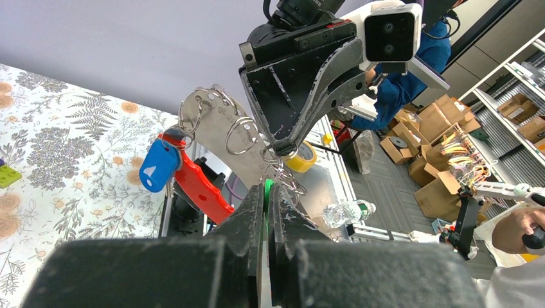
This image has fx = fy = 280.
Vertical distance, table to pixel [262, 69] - 44cm
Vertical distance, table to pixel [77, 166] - 0cm
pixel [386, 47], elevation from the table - 49cm
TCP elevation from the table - 43cm
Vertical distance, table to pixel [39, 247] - 0cm
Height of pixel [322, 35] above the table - 48cm
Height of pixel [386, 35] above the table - 50cm
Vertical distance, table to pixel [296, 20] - 46cm
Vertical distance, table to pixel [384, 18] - 51cm
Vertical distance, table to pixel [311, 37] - 47cm
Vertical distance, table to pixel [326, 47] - 47cm
